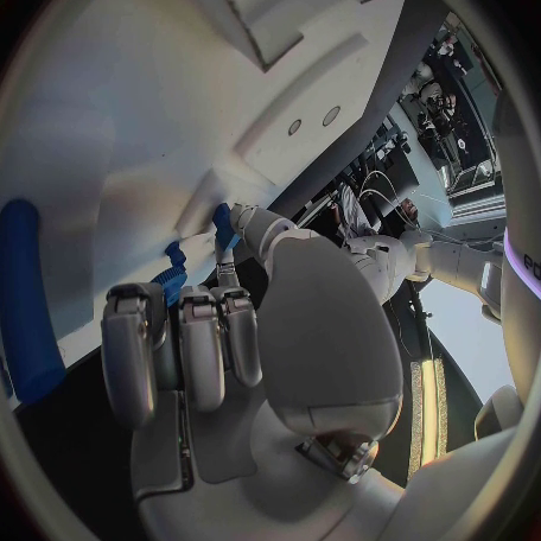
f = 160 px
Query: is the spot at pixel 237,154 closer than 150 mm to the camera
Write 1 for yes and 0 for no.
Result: 1
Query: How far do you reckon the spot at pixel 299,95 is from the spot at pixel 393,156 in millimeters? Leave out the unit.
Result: 1530
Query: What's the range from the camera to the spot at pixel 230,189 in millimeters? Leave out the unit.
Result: 119
